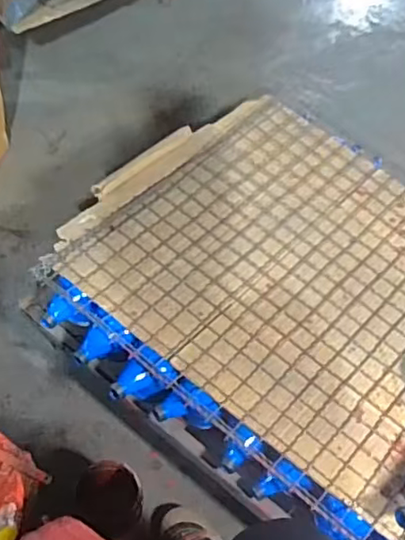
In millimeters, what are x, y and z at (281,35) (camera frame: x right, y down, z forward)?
(240, -699, 1961)

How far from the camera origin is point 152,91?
1715 mm

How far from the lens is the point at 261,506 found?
30.80 inches

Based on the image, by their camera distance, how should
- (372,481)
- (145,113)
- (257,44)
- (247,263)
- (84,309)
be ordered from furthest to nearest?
(257,44)
(145,113)
(247,263)
(84,309)
(372,481)

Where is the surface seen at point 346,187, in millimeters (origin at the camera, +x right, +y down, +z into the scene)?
(267, -148, 1151)

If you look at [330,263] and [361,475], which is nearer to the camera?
[361,475]

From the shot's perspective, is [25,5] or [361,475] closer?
[361,475]

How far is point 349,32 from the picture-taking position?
2022 mm

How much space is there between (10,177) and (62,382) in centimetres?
57.0

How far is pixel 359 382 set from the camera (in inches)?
34.48

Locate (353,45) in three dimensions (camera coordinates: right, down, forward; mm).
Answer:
(461, -674, 1974)

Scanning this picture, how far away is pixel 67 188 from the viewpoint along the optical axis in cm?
146.1

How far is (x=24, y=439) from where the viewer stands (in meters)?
0.98

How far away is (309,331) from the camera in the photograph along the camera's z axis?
0.93 m

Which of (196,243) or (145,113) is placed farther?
(145,113)

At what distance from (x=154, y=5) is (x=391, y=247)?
4.339ft

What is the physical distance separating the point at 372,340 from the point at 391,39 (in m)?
1.40

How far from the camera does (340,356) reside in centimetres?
90.4

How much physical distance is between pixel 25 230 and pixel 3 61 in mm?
594

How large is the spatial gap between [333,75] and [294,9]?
0.38 metres

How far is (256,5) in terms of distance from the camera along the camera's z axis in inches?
81.58

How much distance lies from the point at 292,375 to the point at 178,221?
1.121 feet

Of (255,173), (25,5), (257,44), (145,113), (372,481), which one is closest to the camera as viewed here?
(372,481)
